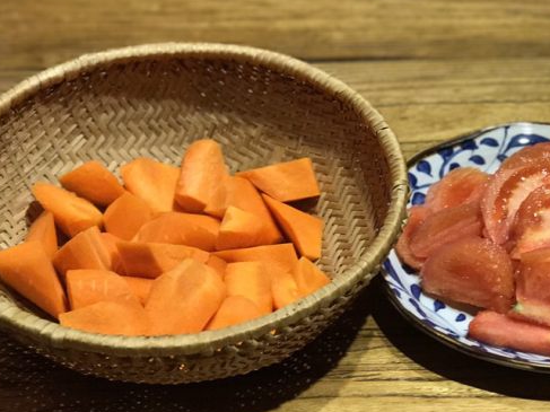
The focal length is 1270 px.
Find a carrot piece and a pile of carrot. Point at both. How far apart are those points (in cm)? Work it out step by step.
Carrot piece: at (155, 257), depth: about 66.4 cm
Pile of carrot: at (168, 245), depth: about 67.1 cm
Offset across the image: about 0.9 cm
Depth offset = 67.1 - 66.4 = 0.7 cm
Straight-line distance = sqrt(offset across the image^2 + depth offset^2) = sqrt(0.9^2 + 0.7^2) = 1.1 cm
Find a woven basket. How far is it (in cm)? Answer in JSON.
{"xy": [164, 129], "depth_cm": 77.0}
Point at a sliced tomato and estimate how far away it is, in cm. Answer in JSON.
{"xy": [530, 336], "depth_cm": 65.0}
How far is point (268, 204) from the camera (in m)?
0.720
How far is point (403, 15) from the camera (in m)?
0.959
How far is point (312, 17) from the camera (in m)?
0.952
